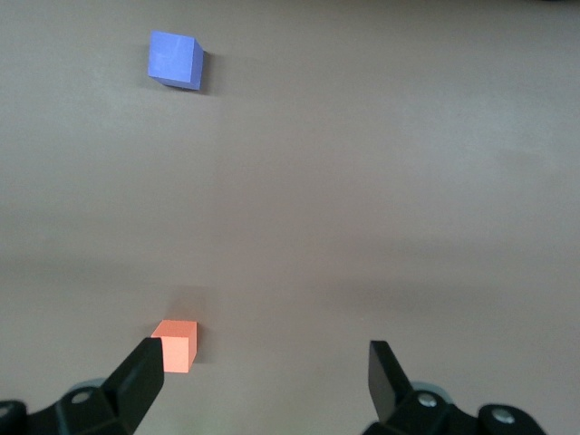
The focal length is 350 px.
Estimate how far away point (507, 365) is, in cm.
66.8
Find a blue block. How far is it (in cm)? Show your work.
Location: (176, 54)
Opposite edges: (149, 57), (202, 63)
Size in the image = sqrt((202 - 149)**2 + (63 - 57)**2) = 53 px
True size ~ 7.6 cm
Distance from the camera = focal length * true size / size in the image = 350 * 7.6 / 53 = 50.2 cm
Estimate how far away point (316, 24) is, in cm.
54.3
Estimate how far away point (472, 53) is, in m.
0.56
